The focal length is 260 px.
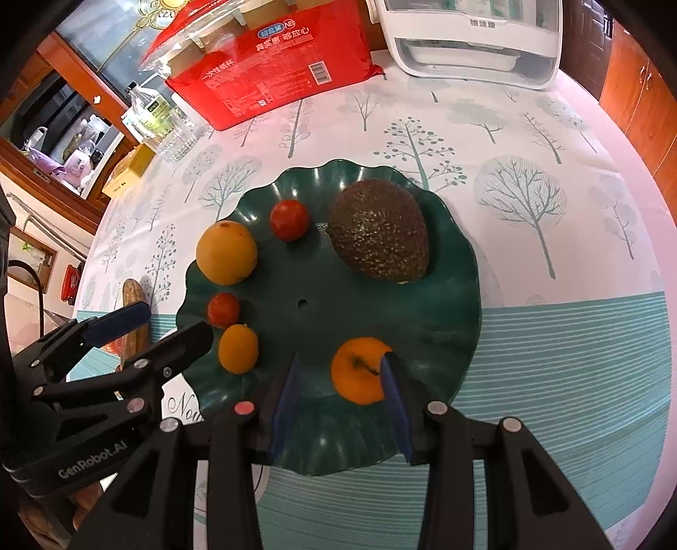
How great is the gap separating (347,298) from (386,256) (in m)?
0.051

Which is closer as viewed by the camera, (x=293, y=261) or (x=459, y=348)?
(x=459, y=348)

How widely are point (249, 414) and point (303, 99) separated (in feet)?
1.353

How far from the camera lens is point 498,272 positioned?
0.538ft

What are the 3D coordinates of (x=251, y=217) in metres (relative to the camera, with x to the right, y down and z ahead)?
(-0.083, -0.069, 0.226)

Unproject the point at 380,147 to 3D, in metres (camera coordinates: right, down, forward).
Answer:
(0.042, -0.146, 0.232)

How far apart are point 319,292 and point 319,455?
115 millimetres

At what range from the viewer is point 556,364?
0.130 meters

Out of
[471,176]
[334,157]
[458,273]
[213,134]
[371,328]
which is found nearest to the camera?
[458,273]

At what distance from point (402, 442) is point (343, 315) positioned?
11.4 centimetres

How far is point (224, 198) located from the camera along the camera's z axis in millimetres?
278

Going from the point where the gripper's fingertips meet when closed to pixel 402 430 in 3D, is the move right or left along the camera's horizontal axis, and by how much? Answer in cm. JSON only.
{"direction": "right", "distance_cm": 1.9}

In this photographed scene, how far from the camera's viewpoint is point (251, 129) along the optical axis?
0.323 meters

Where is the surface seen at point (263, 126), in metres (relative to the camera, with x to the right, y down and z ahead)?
(-0.112, -0.244, 0.315)

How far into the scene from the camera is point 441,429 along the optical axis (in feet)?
0.215

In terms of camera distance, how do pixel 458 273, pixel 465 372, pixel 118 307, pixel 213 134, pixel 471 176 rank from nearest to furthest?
pixel 465 372 < pixel 458 273 < pixel 471 176 < pixel 118 307 < pixel 213 134

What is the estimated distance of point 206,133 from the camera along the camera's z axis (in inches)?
14.91

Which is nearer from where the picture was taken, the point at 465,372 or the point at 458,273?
the point at 465,372

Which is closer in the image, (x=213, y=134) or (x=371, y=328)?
(x=371, y=328)

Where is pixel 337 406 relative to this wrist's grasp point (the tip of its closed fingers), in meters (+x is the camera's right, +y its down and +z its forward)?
(-0.003, 0.040, 0.031)

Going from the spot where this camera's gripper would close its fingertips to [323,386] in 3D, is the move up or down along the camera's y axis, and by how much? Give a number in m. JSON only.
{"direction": "down", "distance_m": 0.029}

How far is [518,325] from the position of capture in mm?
149

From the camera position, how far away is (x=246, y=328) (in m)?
0.181

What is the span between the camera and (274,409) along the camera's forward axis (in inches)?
3.14

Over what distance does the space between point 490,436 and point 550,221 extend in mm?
194

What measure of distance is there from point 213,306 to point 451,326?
0.578 feet

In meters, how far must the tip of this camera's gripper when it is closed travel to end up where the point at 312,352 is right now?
0.054
